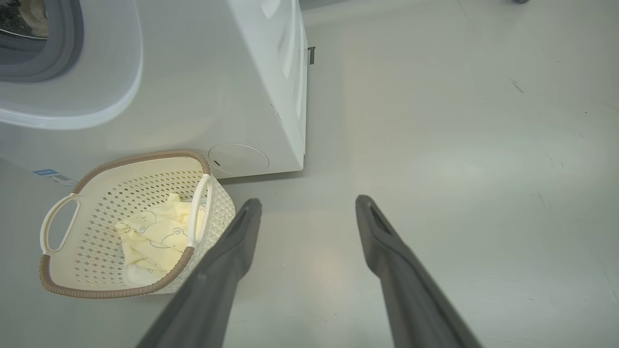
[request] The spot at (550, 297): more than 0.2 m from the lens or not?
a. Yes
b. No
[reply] a
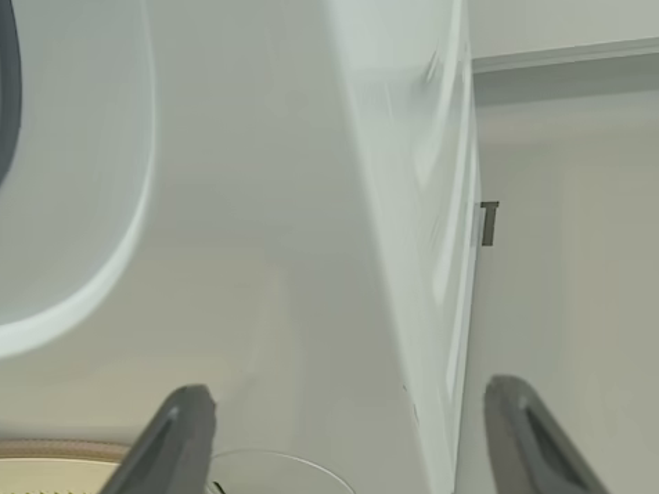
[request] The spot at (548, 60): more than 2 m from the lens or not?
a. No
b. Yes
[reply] a
